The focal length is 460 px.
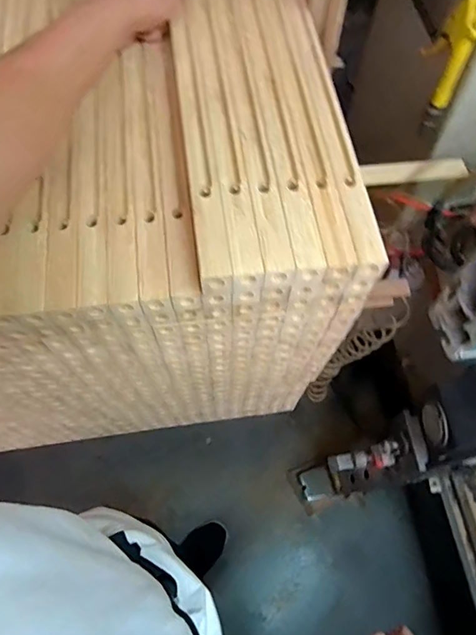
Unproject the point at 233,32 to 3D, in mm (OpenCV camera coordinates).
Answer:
(-4, -291, 479)

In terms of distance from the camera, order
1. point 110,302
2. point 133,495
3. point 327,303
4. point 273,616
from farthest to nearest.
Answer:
1. point 133,495
2. point 273,616
3. point 327,303
4. point 110,302

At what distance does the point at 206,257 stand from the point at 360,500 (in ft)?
4.265

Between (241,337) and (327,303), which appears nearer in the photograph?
(327,303)

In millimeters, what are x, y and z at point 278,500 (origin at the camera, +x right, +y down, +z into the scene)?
(129, 585, 1434)

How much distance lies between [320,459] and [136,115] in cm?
122.2

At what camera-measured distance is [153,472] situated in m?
1.502

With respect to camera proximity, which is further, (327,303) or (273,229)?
(327,303)

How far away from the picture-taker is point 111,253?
15.05 inches

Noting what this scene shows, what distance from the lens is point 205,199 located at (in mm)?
375

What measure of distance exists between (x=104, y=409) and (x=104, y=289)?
0.365 m

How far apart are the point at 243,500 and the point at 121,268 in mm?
1256

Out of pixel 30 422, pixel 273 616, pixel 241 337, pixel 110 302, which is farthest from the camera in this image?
pixel 273 616

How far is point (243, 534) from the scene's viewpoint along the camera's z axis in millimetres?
1409

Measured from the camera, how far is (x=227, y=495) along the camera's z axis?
1.470 meters

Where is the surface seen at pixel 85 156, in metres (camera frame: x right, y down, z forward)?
(-0.138, -0.146, 0.423)

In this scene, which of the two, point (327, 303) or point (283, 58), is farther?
point (283, 58)

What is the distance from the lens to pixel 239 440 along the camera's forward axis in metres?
1.517

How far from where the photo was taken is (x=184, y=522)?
1455 mm

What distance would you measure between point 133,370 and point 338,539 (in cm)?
119.6

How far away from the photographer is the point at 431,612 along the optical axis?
4.229 ft

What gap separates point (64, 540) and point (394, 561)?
54.48 inches

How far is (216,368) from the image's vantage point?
1.757 ft
